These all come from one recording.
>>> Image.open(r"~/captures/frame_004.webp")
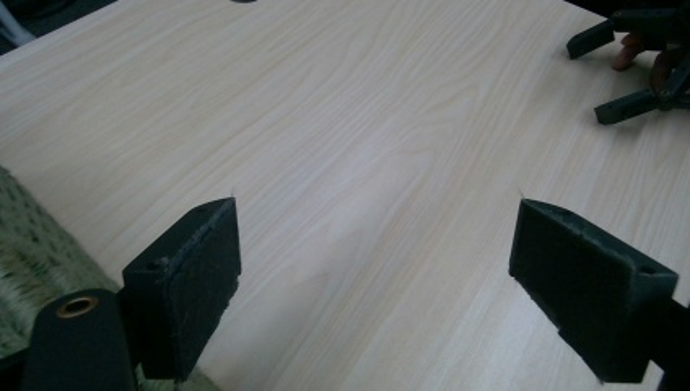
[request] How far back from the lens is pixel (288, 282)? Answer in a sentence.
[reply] Pixel (288, 282) is at a depth of 23.5 cm.
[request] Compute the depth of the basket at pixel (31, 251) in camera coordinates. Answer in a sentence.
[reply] The depth of the basket at pixel (31, 251) is 15.1 cm.
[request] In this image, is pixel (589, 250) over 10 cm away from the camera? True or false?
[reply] false
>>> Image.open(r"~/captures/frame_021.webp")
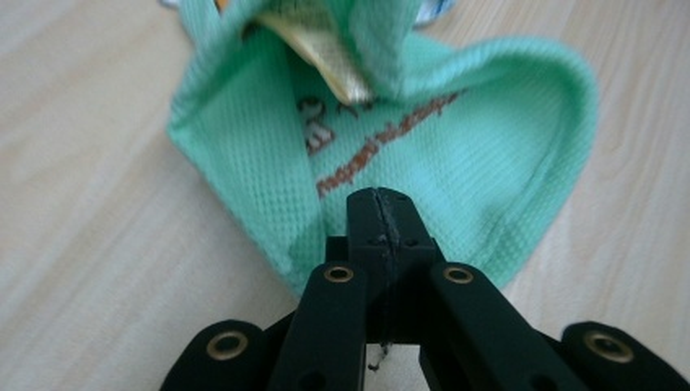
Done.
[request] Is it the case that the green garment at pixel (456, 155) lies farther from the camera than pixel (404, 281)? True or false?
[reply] true
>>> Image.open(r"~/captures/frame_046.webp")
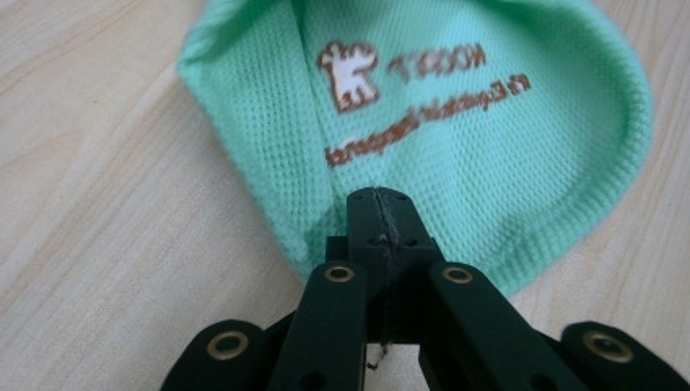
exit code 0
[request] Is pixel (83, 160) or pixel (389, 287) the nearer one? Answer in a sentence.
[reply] Of pixel (83, 160) and pixel (389, 287), the lower depth value goes to pixel (389, 287).
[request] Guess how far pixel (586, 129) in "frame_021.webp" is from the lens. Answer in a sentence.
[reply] The z-distance from the camera to pixel (586, 129) in "frame_021.webp" is 12.0 cm.
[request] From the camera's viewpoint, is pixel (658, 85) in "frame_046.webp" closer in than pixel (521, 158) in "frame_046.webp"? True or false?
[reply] false
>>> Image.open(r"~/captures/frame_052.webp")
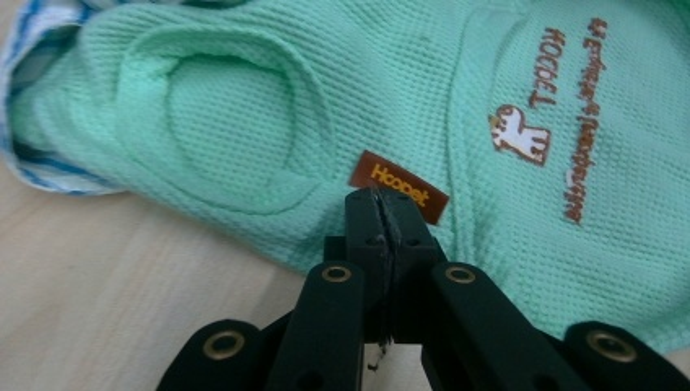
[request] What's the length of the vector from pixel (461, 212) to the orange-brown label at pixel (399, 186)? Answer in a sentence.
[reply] Taking depth into account, pixel (461, 212) and the orange-brown label at pixel (399, 186) are 2.2 cm apart.
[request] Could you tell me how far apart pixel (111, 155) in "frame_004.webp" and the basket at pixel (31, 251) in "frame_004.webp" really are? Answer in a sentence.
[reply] The Euclidean distance from pixel (111, 155) in "frame_004.webp" to the basket at pixel (31, 251) in "frame_004.webp" measures 14.5 cm.
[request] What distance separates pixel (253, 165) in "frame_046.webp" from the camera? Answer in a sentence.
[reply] The camera is separated from pixel (253, 165) in "frame_046.webp" by 9.6 cm.
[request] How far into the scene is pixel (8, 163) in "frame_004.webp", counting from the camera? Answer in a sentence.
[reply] Seen from the camera, pixel (8, 163) in "frame_004.webp" lies at a depth of 26.7 cm.
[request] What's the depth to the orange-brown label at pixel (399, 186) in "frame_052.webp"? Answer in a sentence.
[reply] The camera depth at the orange-brown label at pixel (399, 186) in "frame_052.webp" is 10.2 cm.
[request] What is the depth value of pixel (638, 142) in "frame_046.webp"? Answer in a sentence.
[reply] The camera is separated from pixel (638, 142) in "frame_046.webp" by 11.4 cm.
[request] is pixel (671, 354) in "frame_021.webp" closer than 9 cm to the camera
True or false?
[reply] false
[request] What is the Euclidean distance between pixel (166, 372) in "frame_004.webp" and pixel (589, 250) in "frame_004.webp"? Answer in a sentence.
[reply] The distance of pixel (166, 372) in "frame_004.webp" from pixel (589, 250) in "frame_004.webp" is about 8.6 cm.
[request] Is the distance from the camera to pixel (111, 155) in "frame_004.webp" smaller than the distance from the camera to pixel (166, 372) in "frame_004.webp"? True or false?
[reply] false
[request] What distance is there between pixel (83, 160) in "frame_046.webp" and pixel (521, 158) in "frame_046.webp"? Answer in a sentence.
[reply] A straight line from pixel (83, 160) in "frame_046.webp" to pixel (521, 158) in "frame_046.webp" would be 14.0 cm long.
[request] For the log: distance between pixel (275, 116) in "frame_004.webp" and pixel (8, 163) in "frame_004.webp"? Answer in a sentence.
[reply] As the crow flies, pixel (275, 116) in "frame_004.webp" to pixel (8, 163) in "frame_004.webp" is 20.4 cm.
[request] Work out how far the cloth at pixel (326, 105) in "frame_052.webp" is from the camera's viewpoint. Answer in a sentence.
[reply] The distance between the lens and the cloth at pixel (326, 105) in "frame_052.webp" is 12.0 cm.
